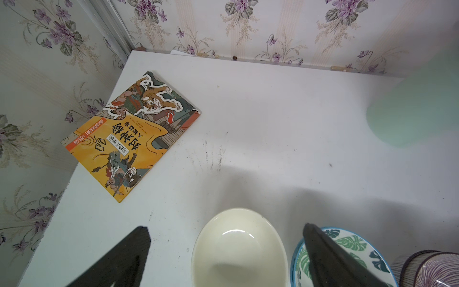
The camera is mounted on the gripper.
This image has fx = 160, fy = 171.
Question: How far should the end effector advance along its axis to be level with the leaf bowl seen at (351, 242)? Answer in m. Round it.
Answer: about 0.07 m

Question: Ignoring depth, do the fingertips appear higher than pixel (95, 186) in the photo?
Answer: no

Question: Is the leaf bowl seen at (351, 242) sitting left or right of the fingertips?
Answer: right

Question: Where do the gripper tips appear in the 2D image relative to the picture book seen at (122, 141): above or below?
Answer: below

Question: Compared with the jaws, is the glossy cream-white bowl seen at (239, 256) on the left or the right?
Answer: right

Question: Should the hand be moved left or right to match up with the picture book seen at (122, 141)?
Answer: left

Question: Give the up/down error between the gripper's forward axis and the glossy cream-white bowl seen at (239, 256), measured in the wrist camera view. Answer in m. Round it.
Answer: down: 0.16 m

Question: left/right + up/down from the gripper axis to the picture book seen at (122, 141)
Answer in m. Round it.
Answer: left: 0.22 m; down: 0.06 m

